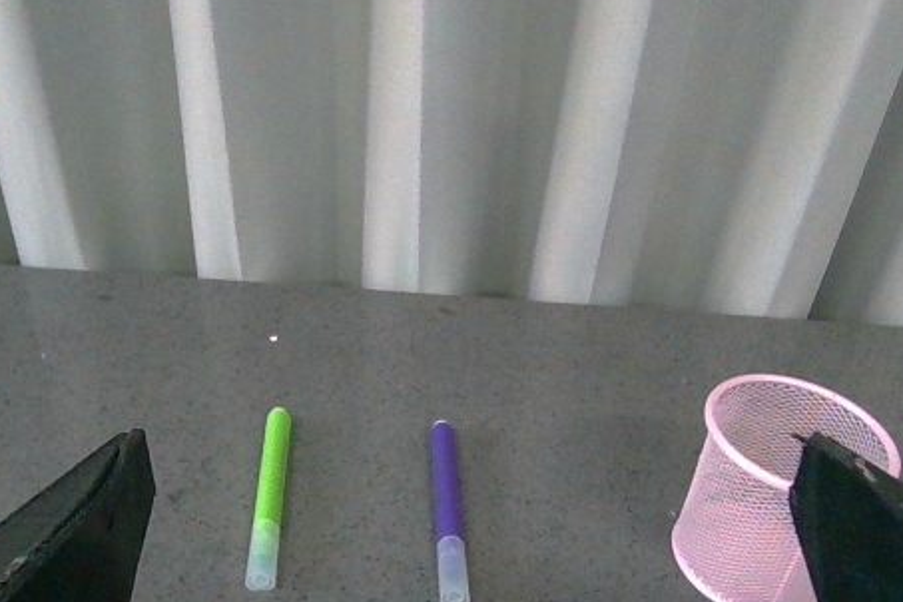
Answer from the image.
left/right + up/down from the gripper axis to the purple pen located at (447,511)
Go 2.3 centimetres to the right and 26.2 centimetres down.

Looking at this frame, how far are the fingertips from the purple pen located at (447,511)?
Distance is 36.5 centimetres.

